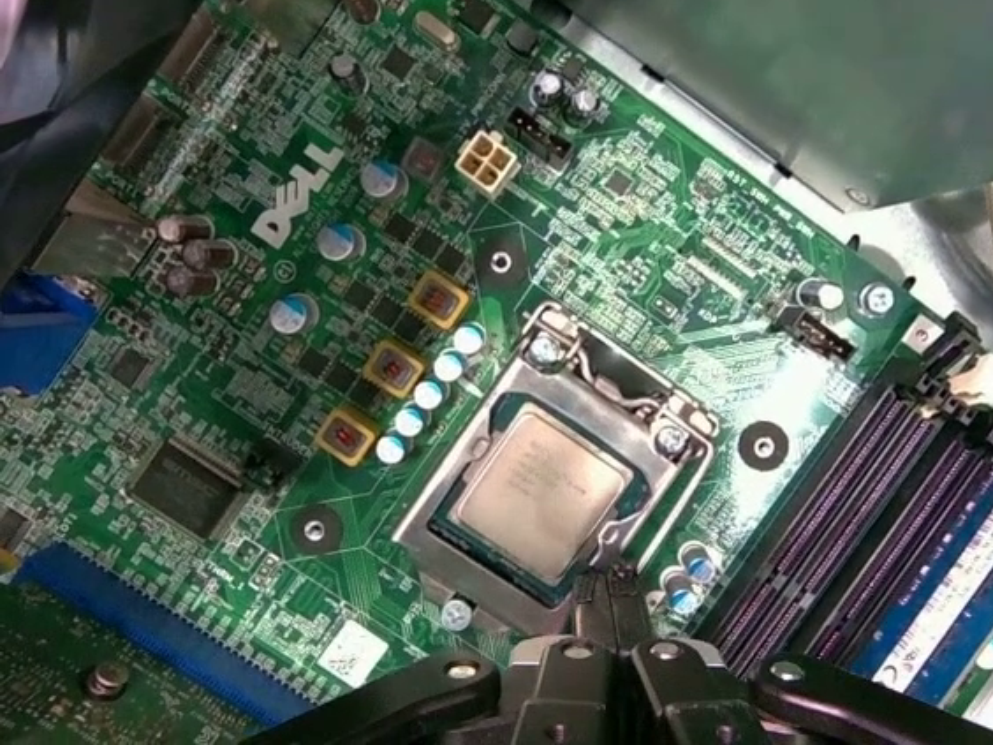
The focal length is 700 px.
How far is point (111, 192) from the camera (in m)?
0.156
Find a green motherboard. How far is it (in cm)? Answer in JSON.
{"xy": [624, 224], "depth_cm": 16.1}
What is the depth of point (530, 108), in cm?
15.9
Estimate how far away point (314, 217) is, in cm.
15.8
